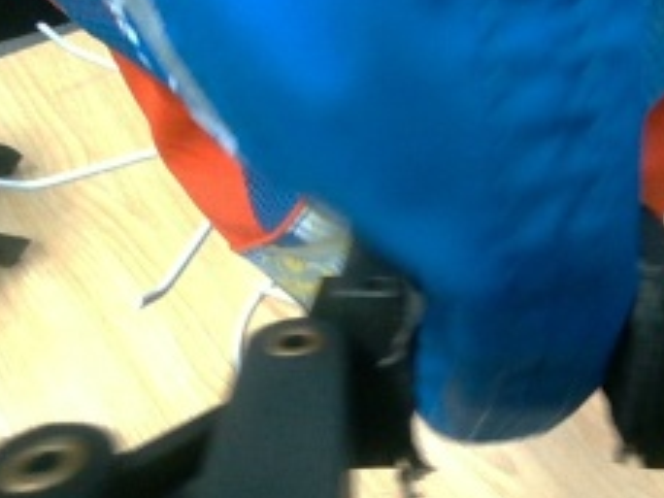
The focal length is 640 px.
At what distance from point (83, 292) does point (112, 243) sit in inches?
1.78

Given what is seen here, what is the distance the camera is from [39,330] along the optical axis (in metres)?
0.461

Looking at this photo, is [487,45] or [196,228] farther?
[196,228]

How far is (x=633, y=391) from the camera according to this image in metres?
0.075

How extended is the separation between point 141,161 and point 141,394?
0.211 m

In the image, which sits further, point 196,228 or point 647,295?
point 196,228

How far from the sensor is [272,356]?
0.073 m

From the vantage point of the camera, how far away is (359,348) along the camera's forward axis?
3.16 inches

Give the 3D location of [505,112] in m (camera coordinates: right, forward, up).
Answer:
(0.017, 0.060, 0.014)

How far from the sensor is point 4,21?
57.24 inches

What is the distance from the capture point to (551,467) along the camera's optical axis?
37.1cm

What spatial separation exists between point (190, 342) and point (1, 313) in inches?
5.23

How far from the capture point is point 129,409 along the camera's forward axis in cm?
42.1

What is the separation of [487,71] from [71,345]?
441 mm

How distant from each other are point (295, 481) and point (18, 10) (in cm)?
162.9

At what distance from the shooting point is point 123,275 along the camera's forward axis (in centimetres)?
48.5

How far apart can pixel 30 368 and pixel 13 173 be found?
187mm

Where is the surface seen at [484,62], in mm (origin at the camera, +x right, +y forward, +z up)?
(15, 58, 18)

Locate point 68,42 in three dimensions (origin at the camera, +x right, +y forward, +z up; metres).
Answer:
(-0.253, 0.655, 0.203)

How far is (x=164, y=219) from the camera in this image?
513 mm
